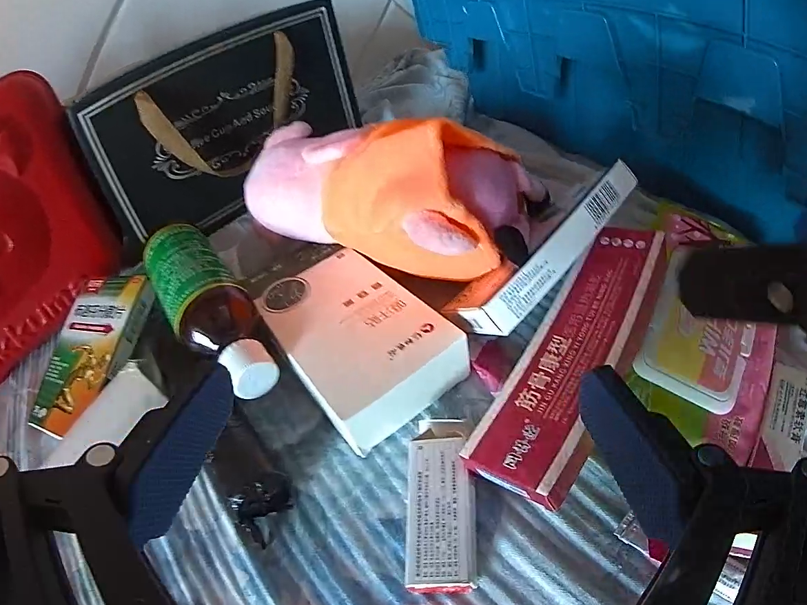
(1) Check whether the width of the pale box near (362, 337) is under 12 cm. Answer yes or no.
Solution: yes
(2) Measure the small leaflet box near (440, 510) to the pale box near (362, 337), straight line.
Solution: 9.5 cm
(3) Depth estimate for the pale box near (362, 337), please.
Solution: 21.4 cm
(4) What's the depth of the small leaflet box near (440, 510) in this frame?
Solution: 15.3 cm
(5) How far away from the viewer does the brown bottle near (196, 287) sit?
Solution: 22.0 cm
